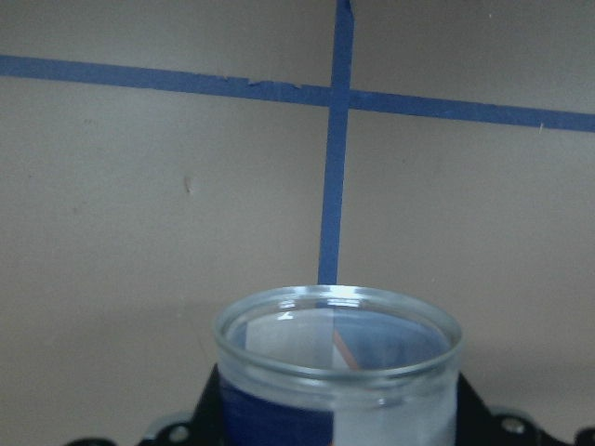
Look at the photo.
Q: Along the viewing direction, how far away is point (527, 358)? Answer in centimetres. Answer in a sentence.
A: Point (527, 358) appears at a camera distance of 23.7 centimeters.
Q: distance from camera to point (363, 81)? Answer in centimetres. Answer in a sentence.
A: Point (363, 81) appears at a camera distance of 22.5 centimeters.
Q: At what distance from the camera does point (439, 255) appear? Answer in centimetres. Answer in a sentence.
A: As far as I can tell, point (439, 255) is 23.1 centimeters from the camera.
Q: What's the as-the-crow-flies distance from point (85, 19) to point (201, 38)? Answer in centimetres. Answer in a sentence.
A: Point (201, 38) lies at a distance from point (85, 19) of about 5.6 centimeters.
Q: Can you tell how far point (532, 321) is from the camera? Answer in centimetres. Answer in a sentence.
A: The z-distance from the camera to point (532, 321) is 23.7 centimeters.
